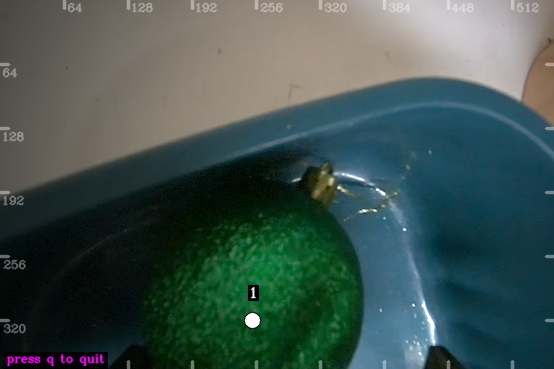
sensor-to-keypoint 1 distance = 0.081 metres.
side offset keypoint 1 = Left: 0.008 metres.
